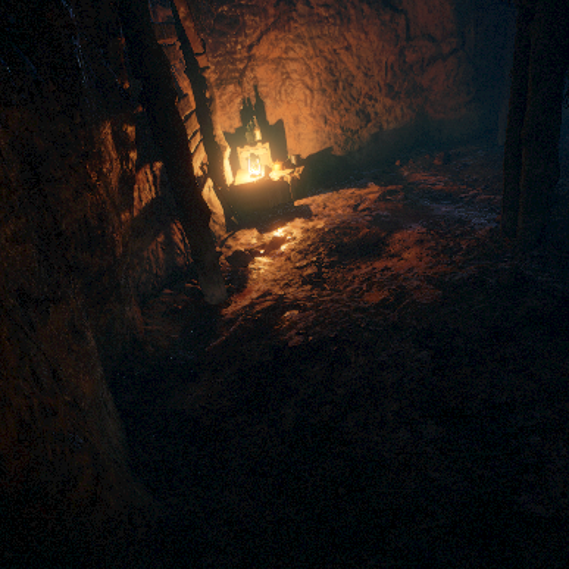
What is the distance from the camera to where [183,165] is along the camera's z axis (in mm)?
5563

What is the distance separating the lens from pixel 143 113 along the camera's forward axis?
682 cm

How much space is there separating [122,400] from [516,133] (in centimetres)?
545

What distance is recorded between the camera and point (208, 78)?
8399 mm

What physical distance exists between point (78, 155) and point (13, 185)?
1.11m

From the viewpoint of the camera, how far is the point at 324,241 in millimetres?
7315

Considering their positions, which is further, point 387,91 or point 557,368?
point 387,91

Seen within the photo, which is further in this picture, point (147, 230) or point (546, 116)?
point (147, 230)

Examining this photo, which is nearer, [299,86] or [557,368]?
[557,368]

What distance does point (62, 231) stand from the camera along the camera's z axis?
13.4 ft

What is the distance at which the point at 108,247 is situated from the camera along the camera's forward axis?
16.1 ft

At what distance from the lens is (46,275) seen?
3.73m

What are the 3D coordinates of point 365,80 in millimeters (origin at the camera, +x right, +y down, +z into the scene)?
(1619, -4147, 10030)

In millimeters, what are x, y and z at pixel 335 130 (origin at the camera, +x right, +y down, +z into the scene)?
(1050, -3216, 10198)

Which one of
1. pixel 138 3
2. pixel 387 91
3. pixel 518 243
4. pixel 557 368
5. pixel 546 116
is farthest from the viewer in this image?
pixel 387 91

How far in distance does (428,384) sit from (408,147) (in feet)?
25.5

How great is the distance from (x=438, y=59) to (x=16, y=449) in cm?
1028

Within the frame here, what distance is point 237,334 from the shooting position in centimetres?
558

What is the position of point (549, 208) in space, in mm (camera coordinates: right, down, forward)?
(3174, -906, 5974)

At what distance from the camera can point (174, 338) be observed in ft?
19.1

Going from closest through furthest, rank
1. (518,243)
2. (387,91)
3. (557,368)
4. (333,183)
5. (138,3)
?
(557,368), (138,3), (518,243), (333,183), (387,91)

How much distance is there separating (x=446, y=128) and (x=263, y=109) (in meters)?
4.02

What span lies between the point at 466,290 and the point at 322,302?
164 cm
